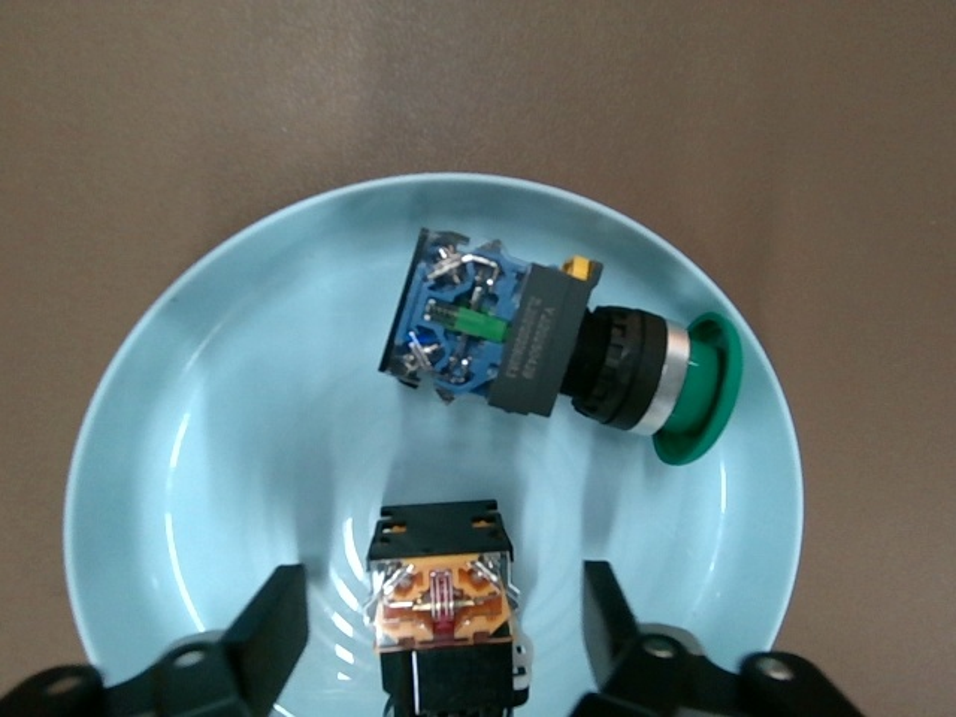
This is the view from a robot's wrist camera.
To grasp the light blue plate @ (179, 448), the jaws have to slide left.
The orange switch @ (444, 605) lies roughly 3 centimetres from the fingertips.
